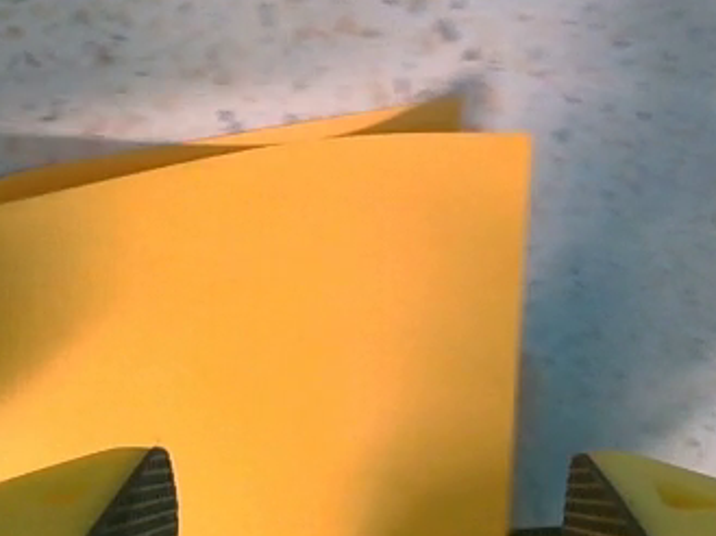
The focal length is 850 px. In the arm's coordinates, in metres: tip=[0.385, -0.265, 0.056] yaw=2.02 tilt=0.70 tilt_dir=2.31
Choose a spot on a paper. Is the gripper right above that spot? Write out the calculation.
Paper: at (292, 312)
Where the gripper would land: (180, 342)
Gap right in the picture ≈ 0.020 m
Gap up in the picture ≈ -0.001 m
Picture right, in the arm's axes = (cos(yaw), sin(yaw)) = (cos(2.02), sin(2.02)) = (-0.434, 0.901)
Picture up, in the arm's axes = (-sin(yaw), cos(yaw)) = (-0.901, -0.434)
Move = gap right × picture right + gap up × picture up = 0.020 × (-0.434, 0.901) + (-0.001) × (-0.901, -0.434) = (-0.008, 0.018) m
New position = tip + move = (0.385, -0.265) + (-0.008, 0.018) = (0.377, -0.247) m
Length of the move = √((-0.008)² + 0.018²) = 0.01970 m
Lined up (within 0.02 m)? 0.01970 < 0.02, so yes
